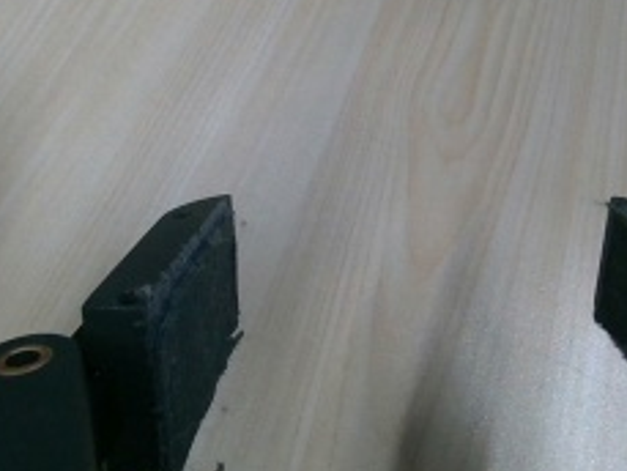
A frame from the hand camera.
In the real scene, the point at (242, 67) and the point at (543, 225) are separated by 4 in, point to point.
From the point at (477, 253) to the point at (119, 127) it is 4 in.
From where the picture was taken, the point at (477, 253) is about 6 in away.
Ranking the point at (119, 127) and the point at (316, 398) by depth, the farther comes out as the point at (119, 127).
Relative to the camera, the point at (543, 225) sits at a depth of 6 in.
